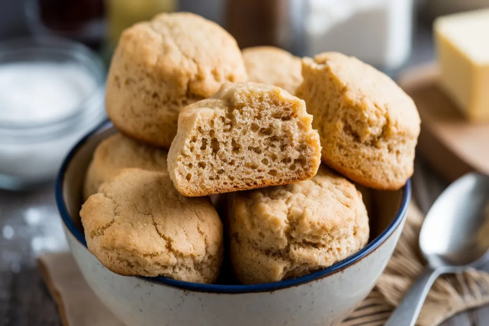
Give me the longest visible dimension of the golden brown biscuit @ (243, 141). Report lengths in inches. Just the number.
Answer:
2.3
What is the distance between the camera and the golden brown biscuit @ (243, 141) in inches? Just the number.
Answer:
12.9
